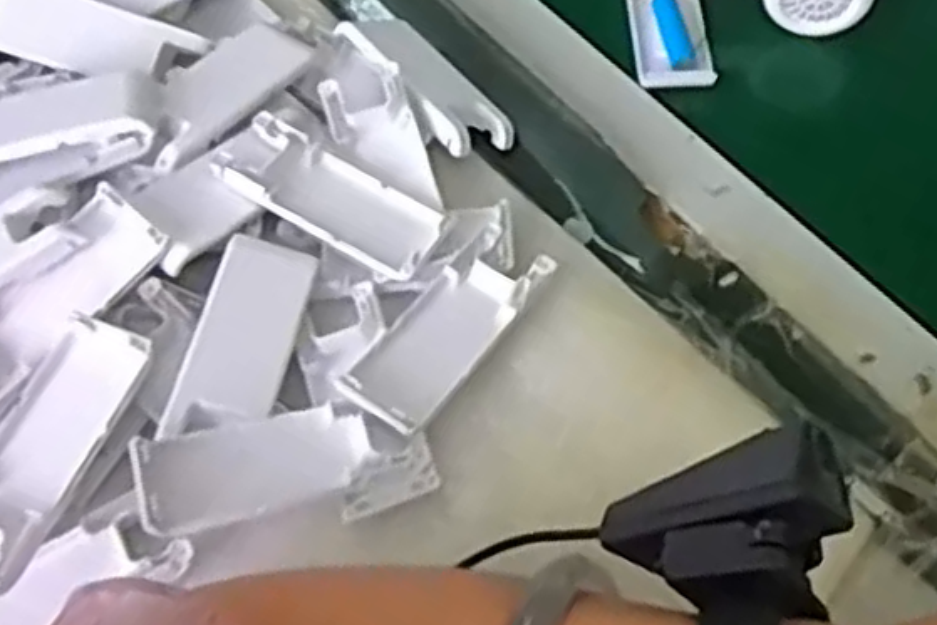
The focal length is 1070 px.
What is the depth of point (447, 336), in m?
0.438
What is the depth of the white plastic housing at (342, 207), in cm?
47.7
